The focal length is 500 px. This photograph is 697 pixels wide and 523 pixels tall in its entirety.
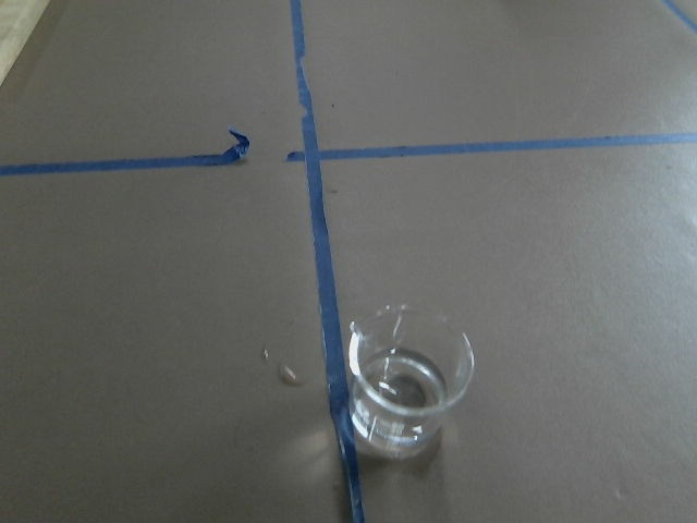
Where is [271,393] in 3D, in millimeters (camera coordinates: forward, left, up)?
(251, 39, -67)

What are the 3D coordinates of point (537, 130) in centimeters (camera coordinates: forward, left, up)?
(39.1, -14.6, 10.1)

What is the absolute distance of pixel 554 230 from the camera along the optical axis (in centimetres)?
32.8

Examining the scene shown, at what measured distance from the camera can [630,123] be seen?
40.1cm

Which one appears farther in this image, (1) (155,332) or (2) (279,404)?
(1) (155,332)

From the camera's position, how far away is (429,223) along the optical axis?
0.326 m

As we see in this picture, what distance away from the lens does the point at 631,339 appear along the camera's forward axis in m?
0.281

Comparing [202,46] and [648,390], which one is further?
[202,46]

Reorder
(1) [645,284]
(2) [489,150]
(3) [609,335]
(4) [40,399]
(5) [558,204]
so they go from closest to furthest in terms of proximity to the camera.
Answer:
(4) [40,399], (3) [609,335], (1) [645,284], (5) [558,204], (2) [489,150]

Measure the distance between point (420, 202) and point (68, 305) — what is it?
0.221m

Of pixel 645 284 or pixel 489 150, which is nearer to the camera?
pixel 645 284

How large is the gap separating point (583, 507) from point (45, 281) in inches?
11.87

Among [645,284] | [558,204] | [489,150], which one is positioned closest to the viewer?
[645,284]

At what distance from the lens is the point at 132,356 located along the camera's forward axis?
0.260 m

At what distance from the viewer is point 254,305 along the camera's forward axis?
0.282 m

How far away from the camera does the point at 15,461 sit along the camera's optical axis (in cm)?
22.7

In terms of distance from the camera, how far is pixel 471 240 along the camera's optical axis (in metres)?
0.319

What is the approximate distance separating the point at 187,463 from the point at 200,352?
5.6 cm

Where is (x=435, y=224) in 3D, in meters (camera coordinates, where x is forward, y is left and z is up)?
(0.326, -0.055, 0.022)

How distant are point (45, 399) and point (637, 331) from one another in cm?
31.5

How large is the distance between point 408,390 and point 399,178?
0.157 meters

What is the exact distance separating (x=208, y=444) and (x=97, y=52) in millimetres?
358

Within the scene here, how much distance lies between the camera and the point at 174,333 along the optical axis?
26.9 centimetres
